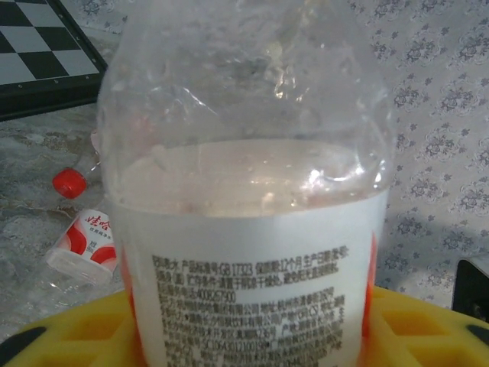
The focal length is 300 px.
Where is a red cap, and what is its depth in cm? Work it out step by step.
Location: (69, 183)
Opposite edges: (59, 173), (80, 193)
Span in pixels = √((80 − 59)² + (193 − 173)²) = 29 px
Physical span ≈ 2.9 cm
Distance = focal length × physical span ÷ span in pixels = 300 × 2.9 ÷ 29 = 30.0 cm
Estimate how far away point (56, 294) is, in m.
0.297
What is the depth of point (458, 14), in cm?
51.4
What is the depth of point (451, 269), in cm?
57.9
